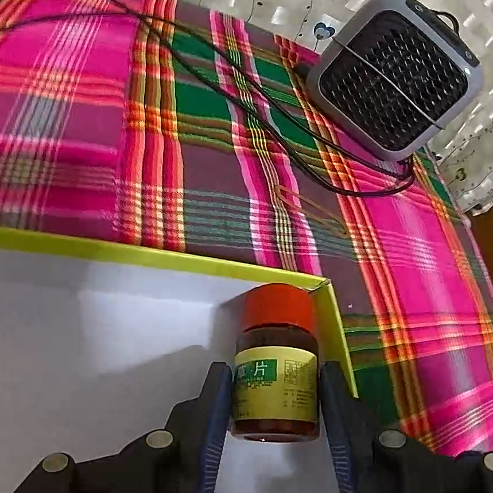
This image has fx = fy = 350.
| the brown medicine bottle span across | 2.9 centimeters |
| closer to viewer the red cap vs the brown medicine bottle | The brown medicine bottle |
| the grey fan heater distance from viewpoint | 21.2 centimeters |
